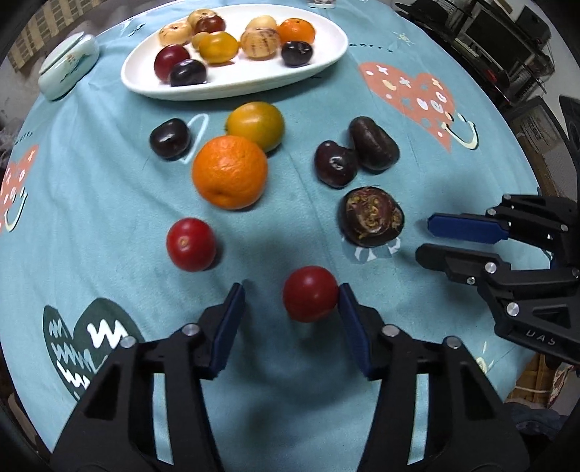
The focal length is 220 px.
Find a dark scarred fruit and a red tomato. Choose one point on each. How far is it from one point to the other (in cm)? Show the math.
Dark scarred fruit: pixel (371, 221), depth: about 12.8 cm
Red tomato: pixel (310, 293), depth: about 10.9 cm
Difference in the image plane: about 5.4 cm
Depth difference = 12.8 - 10.9 = 1.9 cm
Total distance = sqrt(difference in the image plane^2 + depth difference^2) = sqrt(5.4^2 + 1.9^2) = 5.7 cm
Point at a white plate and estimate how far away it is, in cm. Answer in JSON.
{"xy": [152, 78], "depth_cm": 16.2}
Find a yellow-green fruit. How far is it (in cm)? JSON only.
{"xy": [256, 125], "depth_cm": 12.8}
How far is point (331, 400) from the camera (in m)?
0.111
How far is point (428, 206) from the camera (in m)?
0.159
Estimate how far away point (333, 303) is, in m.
0.114
